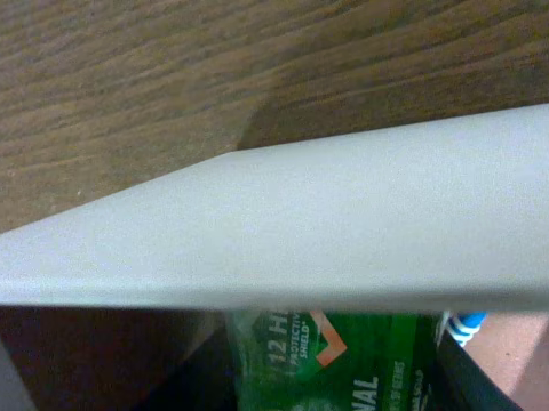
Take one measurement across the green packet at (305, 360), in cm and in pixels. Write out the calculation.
Actual size ~ 4.0 cm
Endpoints: (235, 360), (432, 360)
Size in the image = 432 - 235 = 197 px
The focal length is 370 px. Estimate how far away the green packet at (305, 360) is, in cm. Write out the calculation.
Depth = focal length * actual size / size in the image = 370 * 4.0 / 197 = 7.5 cm
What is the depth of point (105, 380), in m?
0.07
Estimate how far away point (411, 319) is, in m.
0.07
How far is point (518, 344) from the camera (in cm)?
11.5
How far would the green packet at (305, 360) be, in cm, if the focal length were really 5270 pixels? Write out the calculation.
Depth = focal length * actual size / size in the image = 5270 * 4.0 / 197 = 107.0 cm
